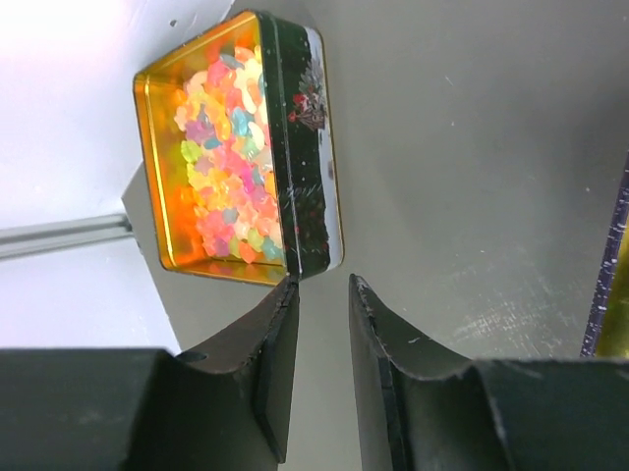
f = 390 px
Prompt: Where along the depth axis is the spot at pixel (70,119), counting from the camera? Report lengths in cm. Return JSON.
Response: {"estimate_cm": 34.9}

Prompt: Where along the depth axis is the spot at pixel (50,17), counting from the camera? Report lengths in cm. Return JSON.
Response: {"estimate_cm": 25.8}

Prompt: Where along the depth axis is the spot at pixel (247,164), counting from the camera? Report lengths in cm. Return JSON.
Response: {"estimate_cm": 31.0}

Prompt: Where along the depth axis is the spot at pixel (308,186), counting from the camera? Report lengths in cm. Return JSON.
Response: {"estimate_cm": 24.9}

Prompt: Where along the depth axis is the spot at pixel (253,120), counting from the camera? Report lengths in cm. Return JSON.
Response: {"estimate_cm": 29.3}

